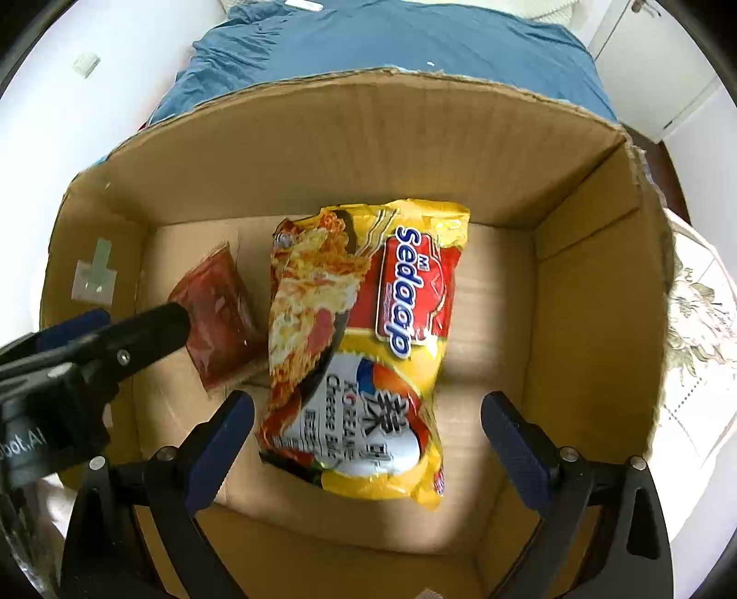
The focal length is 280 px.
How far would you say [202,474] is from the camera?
0.213ft

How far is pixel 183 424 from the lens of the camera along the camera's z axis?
0.566ft

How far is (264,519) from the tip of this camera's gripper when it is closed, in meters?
0.161

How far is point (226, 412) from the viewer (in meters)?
0.092

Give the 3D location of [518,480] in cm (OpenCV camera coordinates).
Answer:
(4.9, 5.6, 7.1)

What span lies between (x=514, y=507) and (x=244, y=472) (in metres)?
0.192

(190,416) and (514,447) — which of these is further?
(190,416)

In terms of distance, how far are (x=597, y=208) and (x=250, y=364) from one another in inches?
8.31

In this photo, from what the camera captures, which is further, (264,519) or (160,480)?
(264,519)

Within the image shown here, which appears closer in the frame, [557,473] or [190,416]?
[557,473]

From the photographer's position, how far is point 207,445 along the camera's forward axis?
0.073 meters

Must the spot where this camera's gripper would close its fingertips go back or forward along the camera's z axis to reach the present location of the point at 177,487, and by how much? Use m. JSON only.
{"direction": "back", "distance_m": 0.076}

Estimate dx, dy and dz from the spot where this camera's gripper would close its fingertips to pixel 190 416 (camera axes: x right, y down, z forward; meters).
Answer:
(-0.137, 0.045, 0.043)

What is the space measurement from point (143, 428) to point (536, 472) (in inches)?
10.99

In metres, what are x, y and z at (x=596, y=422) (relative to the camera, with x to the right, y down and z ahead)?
(0.101, 0.051, 0.088)

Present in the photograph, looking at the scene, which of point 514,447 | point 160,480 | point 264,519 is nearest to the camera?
point 160,480

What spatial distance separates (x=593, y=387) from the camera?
0.096 m

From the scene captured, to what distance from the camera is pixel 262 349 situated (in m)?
0.165

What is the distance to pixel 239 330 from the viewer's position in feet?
0.544

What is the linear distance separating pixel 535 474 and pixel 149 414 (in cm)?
26.6

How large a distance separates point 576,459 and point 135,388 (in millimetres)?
292

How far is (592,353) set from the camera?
0.101 metres

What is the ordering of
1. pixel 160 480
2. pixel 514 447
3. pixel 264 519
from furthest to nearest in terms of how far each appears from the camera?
pixel 264 519, pixel 514 447, pixel 160 480

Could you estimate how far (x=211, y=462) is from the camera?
0.236 ft

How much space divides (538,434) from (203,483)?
108mm

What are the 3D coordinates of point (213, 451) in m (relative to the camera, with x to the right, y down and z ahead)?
(-0.052, 0.047, 0.075)

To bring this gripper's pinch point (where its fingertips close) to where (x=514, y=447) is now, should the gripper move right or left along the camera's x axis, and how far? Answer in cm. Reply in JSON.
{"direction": "right", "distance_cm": 4.8}
